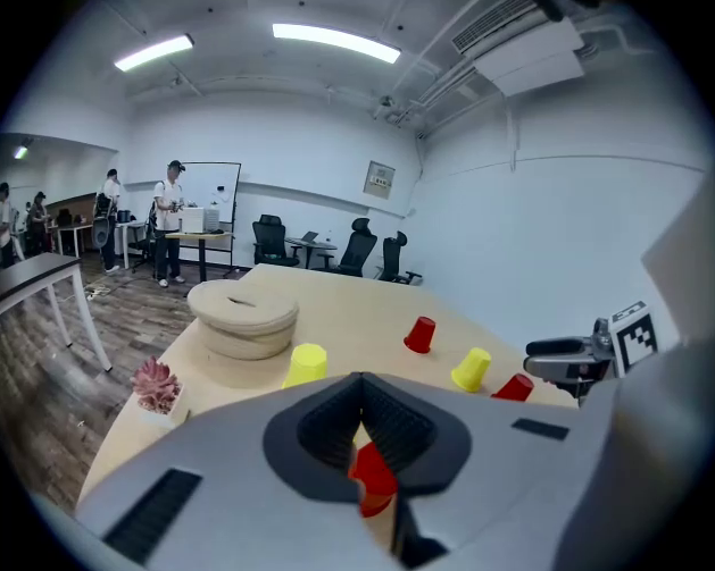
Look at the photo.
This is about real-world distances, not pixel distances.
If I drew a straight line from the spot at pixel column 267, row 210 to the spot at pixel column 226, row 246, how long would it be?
About 2.8 feet
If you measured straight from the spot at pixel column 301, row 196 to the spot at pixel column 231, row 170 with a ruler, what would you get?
About 3.7 feet
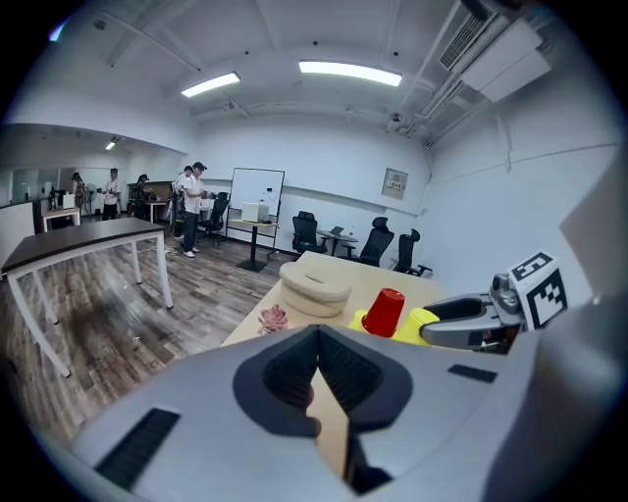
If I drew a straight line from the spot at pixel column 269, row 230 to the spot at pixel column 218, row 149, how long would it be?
About 8.3 feet
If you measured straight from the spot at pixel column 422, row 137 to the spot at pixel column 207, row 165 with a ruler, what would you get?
About 16.1 feet
